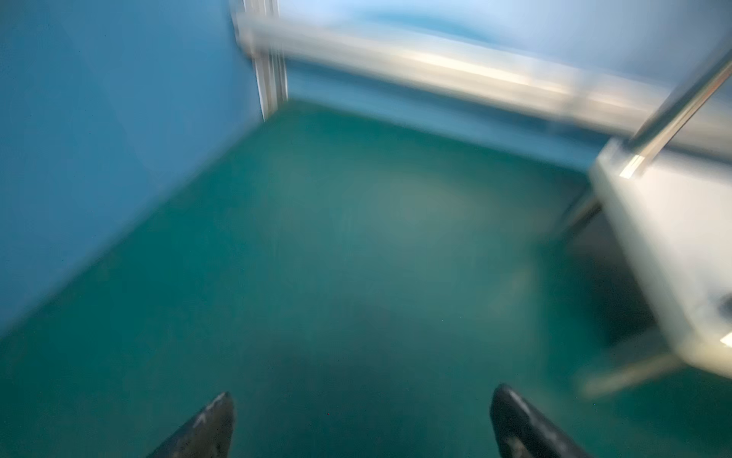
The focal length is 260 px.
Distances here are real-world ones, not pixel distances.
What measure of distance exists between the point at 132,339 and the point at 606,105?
0.475 metres

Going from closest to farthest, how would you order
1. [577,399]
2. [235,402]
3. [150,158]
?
[235,402]
[577,399]
[150,158]

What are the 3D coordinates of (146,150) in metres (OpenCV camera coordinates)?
(-0.207, -0.092, 0.248)

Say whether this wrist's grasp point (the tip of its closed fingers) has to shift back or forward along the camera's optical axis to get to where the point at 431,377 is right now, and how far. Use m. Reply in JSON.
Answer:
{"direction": "forward", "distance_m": 0.072}

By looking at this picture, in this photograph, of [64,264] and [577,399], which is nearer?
[577,399]

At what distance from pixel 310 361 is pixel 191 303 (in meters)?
0.092

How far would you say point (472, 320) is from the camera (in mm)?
194

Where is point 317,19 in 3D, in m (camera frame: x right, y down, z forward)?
(-0.057, -0.287, 0.339)

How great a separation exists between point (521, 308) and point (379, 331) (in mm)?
119

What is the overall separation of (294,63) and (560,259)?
0.410m

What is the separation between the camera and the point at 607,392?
0.173m

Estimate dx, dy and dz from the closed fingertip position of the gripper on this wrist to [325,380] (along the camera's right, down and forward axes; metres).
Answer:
(-0.021, 0.022, 0.064)

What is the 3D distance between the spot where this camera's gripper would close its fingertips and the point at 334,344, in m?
0.079

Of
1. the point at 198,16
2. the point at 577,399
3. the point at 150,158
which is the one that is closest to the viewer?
the point at 577,399

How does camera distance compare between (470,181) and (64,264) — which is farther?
(470,181)

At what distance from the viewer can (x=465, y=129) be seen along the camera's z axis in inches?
14.59

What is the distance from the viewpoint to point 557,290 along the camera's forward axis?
21.9cm

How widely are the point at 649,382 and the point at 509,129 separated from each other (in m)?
0.301

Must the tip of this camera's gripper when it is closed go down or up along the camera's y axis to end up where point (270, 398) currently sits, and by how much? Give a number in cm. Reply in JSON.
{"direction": "down", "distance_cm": 2.8}

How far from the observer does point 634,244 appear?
181 millimetres

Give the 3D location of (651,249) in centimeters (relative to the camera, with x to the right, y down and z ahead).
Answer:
(19.0, -0.2, 16.7)

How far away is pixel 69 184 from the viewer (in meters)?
0.201

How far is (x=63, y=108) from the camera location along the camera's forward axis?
0.192 m

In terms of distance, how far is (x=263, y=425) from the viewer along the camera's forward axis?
14.1 cm

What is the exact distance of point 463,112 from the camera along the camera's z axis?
0.358 m

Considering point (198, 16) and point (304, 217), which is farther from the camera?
point (198, 16)

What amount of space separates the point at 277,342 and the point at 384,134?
28.5 cm
